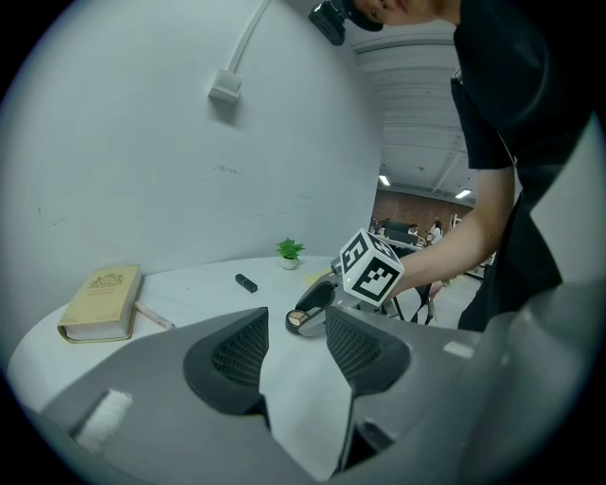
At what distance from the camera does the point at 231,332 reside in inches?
2.47

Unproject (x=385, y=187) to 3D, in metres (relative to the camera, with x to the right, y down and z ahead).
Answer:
(3.296, -2.015, 4.791)

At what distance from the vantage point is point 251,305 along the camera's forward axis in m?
0.303

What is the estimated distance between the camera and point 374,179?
5.515 ft

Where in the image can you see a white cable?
(245,43)

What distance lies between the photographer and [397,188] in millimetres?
4539

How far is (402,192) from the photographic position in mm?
4444

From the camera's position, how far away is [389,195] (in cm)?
474.2

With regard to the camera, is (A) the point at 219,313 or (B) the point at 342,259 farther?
(A) the point at 219,313

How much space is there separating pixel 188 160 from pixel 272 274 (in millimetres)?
431

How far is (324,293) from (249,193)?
0.426m

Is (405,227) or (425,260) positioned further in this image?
(405,227)

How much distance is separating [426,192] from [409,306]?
5.782m

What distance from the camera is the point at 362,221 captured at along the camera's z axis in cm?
162.6

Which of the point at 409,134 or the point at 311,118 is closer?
the point at 311,118

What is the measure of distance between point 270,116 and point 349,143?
0.780 m

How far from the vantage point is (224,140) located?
369 millimetres

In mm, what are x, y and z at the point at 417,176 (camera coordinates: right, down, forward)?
(3898, -2096, 3718)
